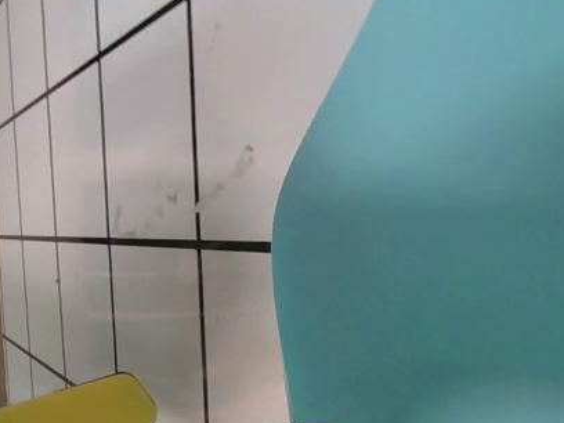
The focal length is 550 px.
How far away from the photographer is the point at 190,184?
0.228 m

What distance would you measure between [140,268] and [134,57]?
10.2cm

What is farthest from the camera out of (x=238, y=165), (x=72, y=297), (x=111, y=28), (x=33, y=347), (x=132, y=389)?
(x=33, y=347)

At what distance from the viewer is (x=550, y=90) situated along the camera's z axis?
11.2cm

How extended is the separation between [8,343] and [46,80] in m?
0.281

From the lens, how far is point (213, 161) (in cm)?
21.3

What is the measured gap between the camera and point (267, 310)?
0.614ft

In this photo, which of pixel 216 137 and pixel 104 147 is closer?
pixel 216 137

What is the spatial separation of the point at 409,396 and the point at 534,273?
0.050m

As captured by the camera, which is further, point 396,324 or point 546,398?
point 396,324

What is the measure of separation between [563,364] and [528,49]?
66 millimetres

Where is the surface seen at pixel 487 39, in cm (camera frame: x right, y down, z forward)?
(4.5, -3.8, 12.3)

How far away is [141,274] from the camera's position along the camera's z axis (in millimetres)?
269

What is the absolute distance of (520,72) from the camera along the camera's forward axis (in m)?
0.118

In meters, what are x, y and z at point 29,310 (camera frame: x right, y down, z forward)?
(-0.212, 0.083, 0.452)

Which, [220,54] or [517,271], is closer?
[517,271]

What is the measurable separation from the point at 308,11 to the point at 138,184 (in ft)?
0.444

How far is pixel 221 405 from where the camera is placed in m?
0.213

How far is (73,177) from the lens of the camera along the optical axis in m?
0.345

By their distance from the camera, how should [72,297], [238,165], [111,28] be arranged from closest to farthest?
[238,165], [111,28], [72,297]

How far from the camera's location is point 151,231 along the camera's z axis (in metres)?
0.259

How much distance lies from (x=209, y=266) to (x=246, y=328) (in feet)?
0.107

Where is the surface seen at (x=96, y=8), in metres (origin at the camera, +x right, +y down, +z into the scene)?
(-0.100, -0.109, 0.304)
